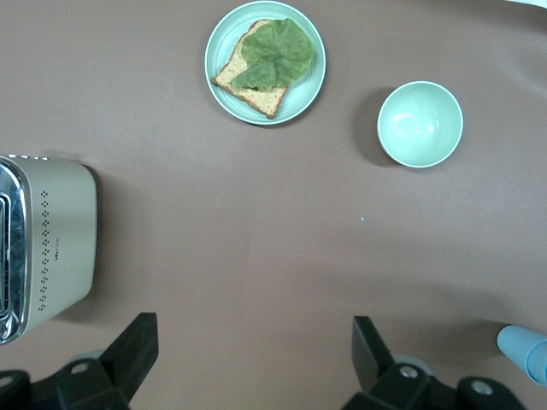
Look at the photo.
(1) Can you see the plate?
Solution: Yep
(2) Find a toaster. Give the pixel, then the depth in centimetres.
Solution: (51, 248), 46.6 cm
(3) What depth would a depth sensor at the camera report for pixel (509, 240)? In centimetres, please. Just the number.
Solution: 58.7
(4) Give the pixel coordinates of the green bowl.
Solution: (420, 124)
